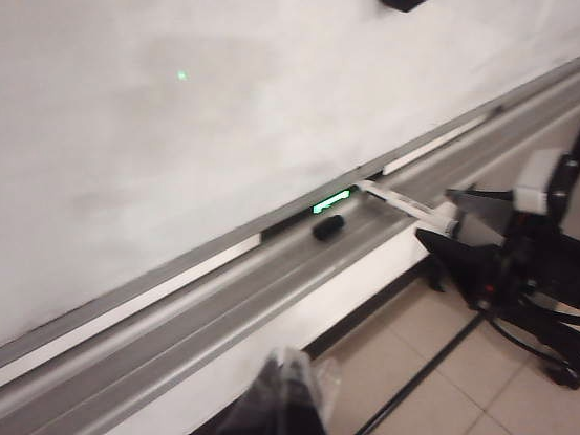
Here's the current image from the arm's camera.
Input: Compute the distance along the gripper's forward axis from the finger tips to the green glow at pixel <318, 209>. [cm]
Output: Estimated 35.4 centimetres.
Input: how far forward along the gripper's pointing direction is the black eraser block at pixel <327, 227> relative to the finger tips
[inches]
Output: 13.1 inches forward.
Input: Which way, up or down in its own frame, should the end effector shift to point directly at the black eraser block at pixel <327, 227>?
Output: Shift down.
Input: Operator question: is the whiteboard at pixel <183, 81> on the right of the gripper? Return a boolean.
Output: false
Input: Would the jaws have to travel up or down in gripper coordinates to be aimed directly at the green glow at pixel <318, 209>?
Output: It's down in the gripper's frame.
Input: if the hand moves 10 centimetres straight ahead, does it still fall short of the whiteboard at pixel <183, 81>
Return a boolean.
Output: true
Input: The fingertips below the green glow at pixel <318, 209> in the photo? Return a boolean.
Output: True.
